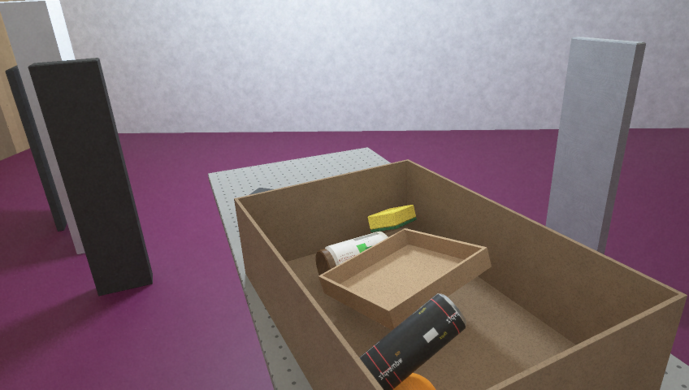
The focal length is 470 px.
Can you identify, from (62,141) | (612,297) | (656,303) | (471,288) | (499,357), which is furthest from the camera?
(62,141)

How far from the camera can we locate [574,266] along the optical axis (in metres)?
0.70

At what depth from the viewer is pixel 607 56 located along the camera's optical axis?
163.1 centimetres

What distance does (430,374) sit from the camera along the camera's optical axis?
2.265 feet

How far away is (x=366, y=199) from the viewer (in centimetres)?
104.0

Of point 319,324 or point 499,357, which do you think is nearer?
point 319,324

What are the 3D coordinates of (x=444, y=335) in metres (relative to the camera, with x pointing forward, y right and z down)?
(0.557, 0.119, 0.166)

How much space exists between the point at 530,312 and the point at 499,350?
0.389ft

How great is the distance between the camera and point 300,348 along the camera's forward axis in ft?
2.27

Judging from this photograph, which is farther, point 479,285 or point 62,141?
point 62,141

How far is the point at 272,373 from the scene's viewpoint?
2.337ft

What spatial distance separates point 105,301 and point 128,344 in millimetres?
366

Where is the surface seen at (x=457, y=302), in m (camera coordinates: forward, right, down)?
(0.844, 0.202, 0.193)

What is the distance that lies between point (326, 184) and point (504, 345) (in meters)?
0.46

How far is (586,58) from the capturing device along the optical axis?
1.71 metres

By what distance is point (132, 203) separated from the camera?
2.02 m

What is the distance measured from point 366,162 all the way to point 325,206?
0.59 m
